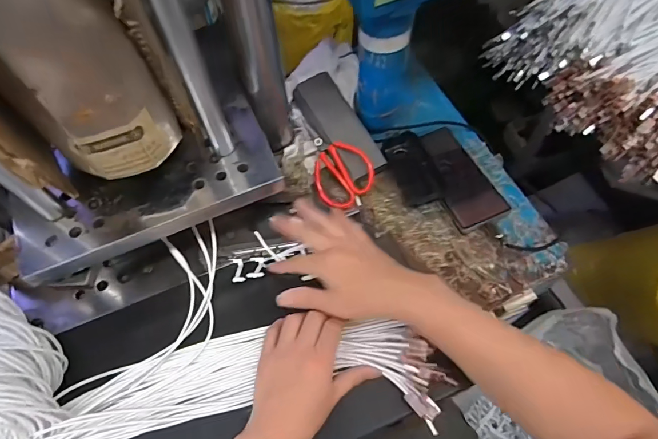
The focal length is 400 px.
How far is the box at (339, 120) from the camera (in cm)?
53.8
